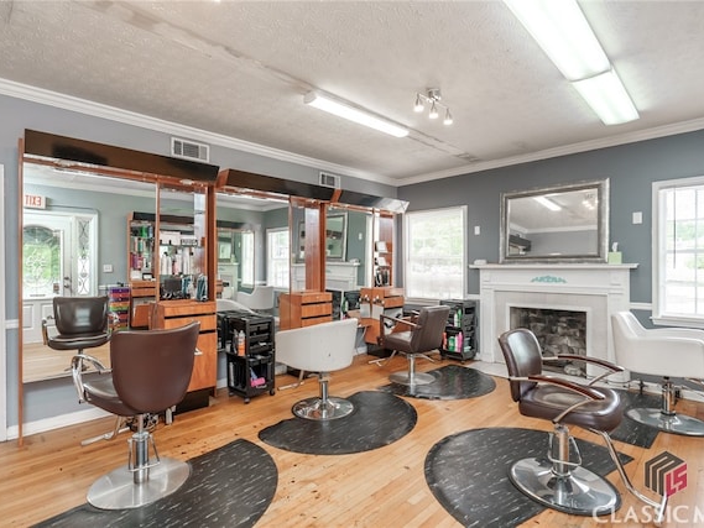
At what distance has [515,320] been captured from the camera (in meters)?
5.11

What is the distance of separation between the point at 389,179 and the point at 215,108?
11.0ft

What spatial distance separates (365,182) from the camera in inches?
229

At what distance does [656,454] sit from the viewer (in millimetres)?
2656

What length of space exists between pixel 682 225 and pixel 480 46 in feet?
10.2

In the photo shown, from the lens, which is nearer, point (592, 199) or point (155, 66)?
point (155, 66)

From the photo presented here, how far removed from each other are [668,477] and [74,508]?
3430 mm

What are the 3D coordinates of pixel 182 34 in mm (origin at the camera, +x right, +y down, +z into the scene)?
(-1028, -1395, 2282)

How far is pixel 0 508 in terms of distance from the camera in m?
2.06

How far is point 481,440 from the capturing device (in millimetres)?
2865

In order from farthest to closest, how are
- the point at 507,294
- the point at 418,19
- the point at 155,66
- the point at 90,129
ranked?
the point at 507,294, the point at 90,129, the point at 155,66, the point at 418,19

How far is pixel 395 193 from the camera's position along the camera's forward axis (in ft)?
20.7

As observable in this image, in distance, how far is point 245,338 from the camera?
11.9 feet

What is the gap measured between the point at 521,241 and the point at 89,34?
476cm

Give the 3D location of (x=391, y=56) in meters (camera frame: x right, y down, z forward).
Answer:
(0.26, -1.39, 2.53)

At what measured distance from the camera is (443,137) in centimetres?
424

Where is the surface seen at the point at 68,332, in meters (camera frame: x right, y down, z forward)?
(-2.35, 0.56, 3.11)

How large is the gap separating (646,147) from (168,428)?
17.6 ft

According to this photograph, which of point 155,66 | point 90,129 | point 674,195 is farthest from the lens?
point 674,195

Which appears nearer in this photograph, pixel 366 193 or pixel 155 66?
pixel 155 66

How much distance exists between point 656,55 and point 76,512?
14.8 ft

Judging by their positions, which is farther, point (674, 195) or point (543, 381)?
point (674, 195)

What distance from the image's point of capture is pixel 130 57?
8.30ft
